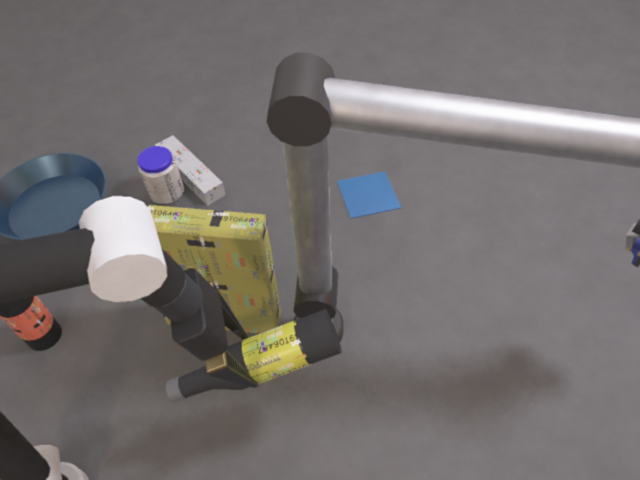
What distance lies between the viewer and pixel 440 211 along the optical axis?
113.2 centimetres

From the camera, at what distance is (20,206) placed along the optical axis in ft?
3.829

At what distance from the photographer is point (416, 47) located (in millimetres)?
1486

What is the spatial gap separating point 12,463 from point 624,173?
121.1cm

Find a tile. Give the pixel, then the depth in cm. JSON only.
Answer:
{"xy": [368, 194], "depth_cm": 116.3}

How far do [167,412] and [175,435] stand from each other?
41 millimetres

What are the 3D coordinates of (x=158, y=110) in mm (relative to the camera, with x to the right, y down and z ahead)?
(-395, -317, 1355)

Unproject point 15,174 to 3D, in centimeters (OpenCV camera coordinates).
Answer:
(-64.9, -14.0, 118.0)

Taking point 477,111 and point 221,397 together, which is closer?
point 477,111

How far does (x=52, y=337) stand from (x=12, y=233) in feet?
0.938

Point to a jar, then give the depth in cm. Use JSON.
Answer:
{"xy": [160, 174], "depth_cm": 109.7}

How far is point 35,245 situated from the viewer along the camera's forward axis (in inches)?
17.47

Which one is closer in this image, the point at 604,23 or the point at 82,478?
the point at 82,478

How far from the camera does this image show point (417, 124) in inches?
21.95

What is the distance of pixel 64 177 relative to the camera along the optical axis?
1216mm

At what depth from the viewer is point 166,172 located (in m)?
1.101

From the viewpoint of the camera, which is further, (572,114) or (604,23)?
(604,23)

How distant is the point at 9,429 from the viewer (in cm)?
61.9

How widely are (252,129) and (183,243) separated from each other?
1.918 ft
